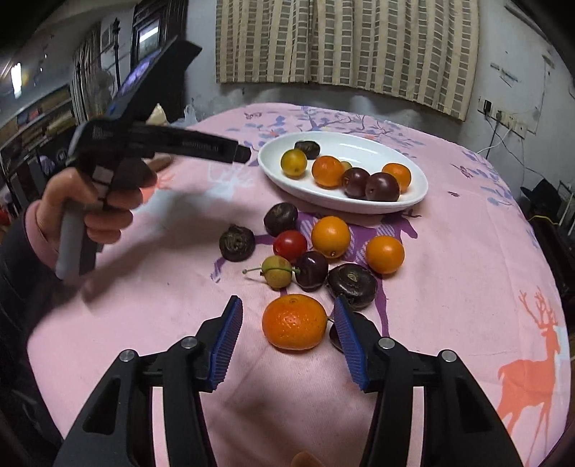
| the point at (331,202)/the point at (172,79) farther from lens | The point at (331,202) |
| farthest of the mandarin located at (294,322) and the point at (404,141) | The point at (404,141) |
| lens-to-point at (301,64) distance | 764 mm |
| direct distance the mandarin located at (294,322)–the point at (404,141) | 578 mm |
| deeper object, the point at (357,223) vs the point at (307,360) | The point at (357,223) |
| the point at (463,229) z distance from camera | 238 mm |
